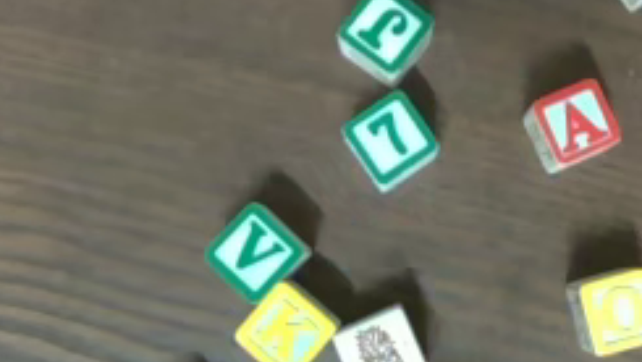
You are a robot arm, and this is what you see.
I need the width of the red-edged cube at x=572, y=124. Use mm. 35 mm or so.
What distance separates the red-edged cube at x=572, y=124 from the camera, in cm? 35.5 cm or so.
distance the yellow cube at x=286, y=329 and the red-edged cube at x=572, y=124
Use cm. Around 14.4 cm, point to point.
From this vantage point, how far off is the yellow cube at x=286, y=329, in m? Approximately 0.341 m.
